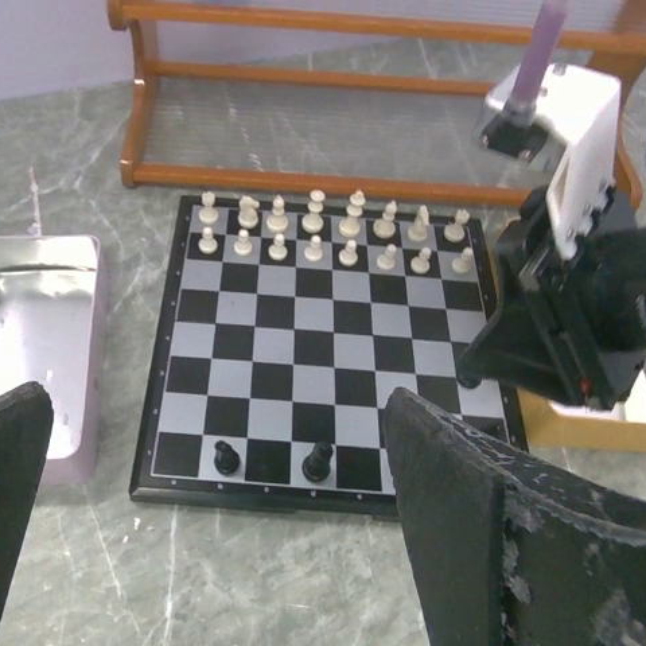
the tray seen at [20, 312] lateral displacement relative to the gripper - Left: 18.0 cm.
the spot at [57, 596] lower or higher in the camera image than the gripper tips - Lower.
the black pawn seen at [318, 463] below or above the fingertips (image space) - Below.
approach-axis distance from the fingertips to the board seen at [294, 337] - 20.5 cm.
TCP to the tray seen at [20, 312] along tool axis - 23.3 cm.
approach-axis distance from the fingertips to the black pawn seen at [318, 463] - 9.7 cm.
